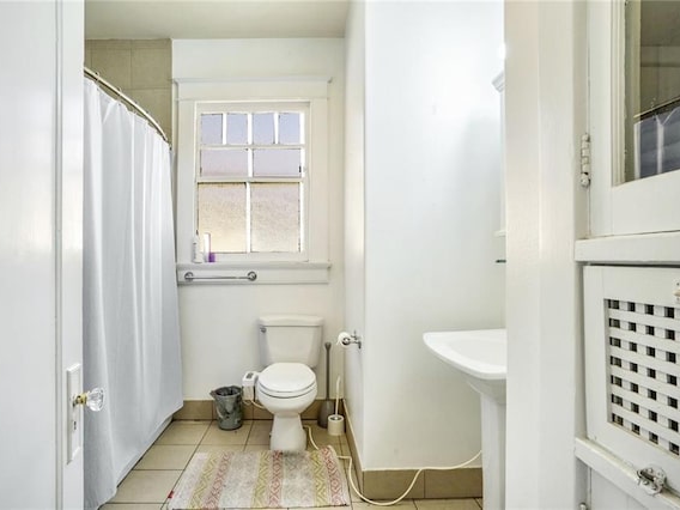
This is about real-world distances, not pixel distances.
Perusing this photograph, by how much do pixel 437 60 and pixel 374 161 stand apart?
55cm

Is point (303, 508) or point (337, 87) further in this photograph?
point (337, 87)

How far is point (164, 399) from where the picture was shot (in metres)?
2.35

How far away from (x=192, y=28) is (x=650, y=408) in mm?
2983

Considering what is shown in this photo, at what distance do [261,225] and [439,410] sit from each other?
1667 mm

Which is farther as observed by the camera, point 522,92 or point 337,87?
point 337,87

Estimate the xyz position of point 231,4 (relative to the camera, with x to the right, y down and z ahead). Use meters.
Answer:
(-0.64, -1.48, 2.34)

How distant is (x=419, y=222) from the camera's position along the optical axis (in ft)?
5.94

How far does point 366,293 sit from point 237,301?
1232 millimetres

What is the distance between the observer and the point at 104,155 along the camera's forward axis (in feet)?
5.73

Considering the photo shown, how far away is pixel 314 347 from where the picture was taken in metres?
2.59

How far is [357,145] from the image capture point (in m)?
2.03

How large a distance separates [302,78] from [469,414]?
2.28 m

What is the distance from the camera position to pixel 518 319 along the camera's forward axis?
2.65 feet

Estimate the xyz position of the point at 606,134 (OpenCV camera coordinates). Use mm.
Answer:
(388, -176, 596)

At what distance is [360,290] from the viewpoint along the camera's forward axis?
1897 millimetres

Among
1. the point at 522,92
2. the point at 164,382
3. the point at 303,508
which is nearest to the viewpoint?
the point at 522,92

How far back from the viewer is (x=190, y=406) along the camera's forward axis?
8.68 feet

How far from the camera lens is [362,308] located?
73.4 inches

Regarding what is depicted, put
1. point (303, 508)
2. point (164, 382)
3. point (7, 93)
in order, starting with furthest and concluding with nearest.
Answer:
point (164, 382) → point (303, 508) → point (7, 93)

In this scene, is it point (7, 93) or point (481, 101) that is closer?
point (7, 93)

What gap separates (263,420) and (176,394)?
0.59 metres

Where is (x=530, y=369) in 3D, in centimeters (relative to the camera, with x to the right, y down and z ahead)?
(36, 21, 76)
